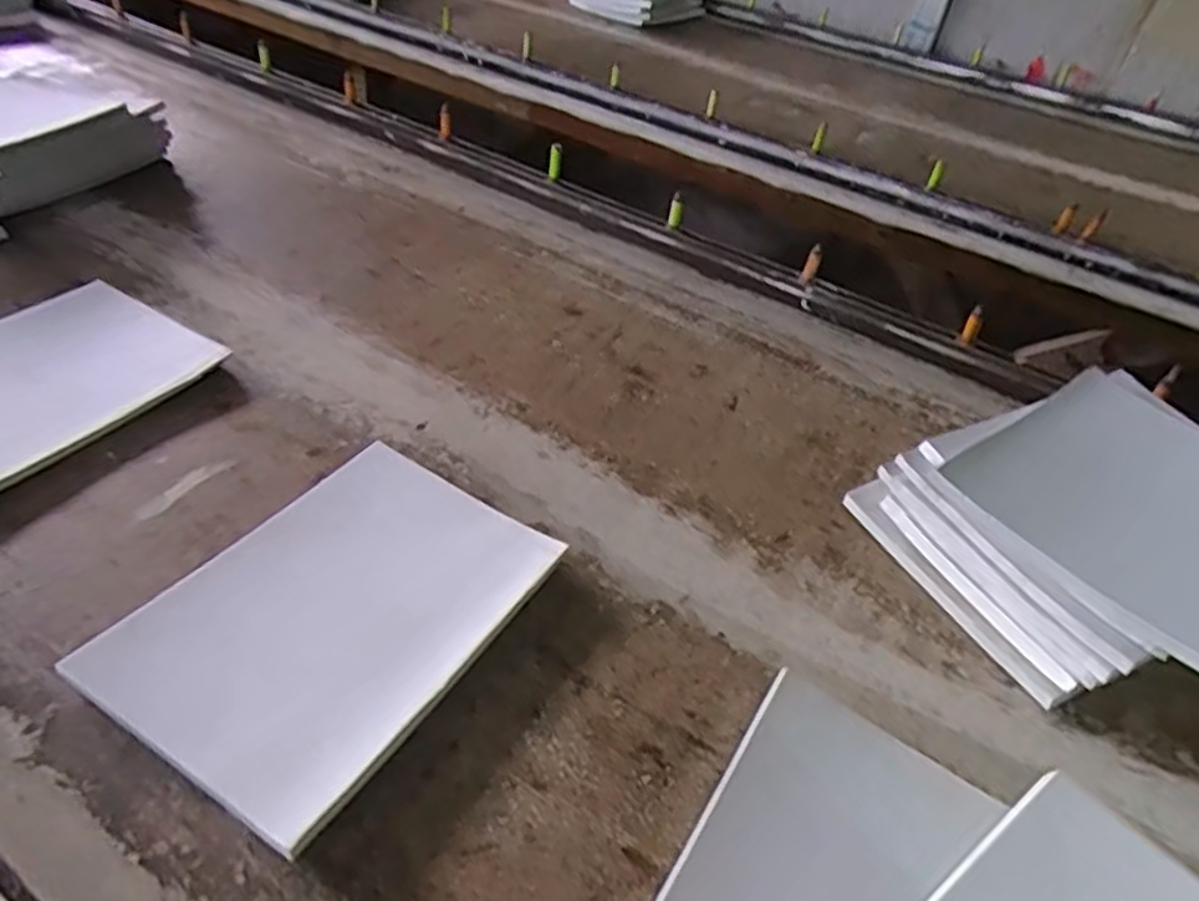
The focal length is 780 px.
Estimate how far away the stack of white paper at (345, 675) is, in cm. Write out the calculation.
Edge pixels: (433, 472), (174, 766)
Actual span ≈ 27.5 cm
Apparent span = √((433 − 174)² + (766 − 472)²) = 392 px
Distance from the camera = focal length × actual span / apparent span = 780 × 27.5 / 392 = 54.7 cm
